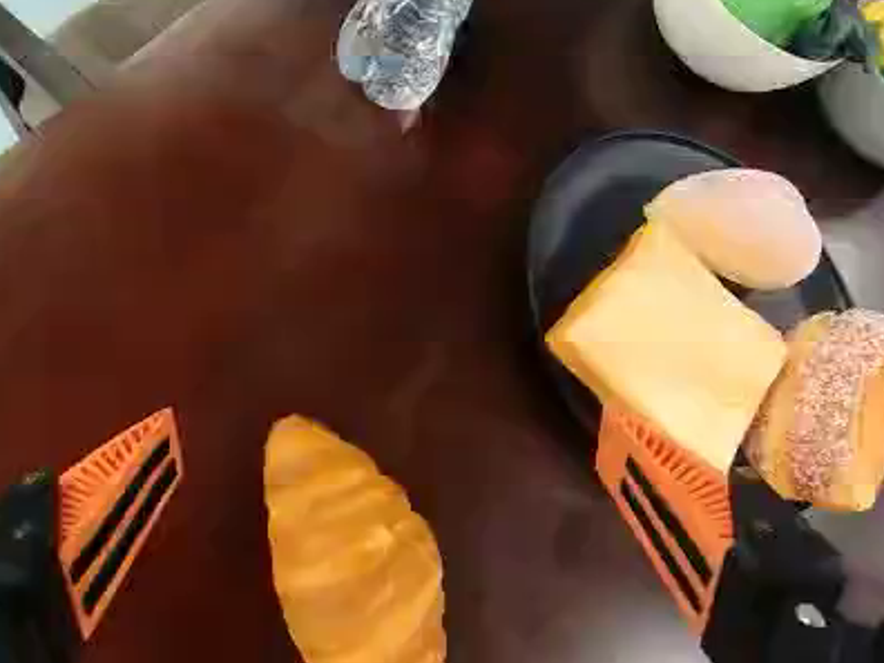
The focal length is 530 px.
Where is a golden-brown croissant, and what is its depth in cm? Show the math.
Location: (358, 594)
Opposite edges: (279, 604), (443, 586)
Size in pixels = √((443 - 279)² + (604 - 586)²) = 165 px
Actual size ≈ 6.5 cm
Depth = focal length × actual size / size in pixels = 530 × 6.5 / 165 = 20.9 cm
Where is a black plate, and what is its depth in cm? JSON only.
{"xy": [572, 193], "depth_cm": 34.2}
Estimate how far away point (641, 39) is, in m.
0.430
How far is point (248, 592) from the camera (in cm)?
22.7
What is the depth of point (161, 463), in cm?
17.0
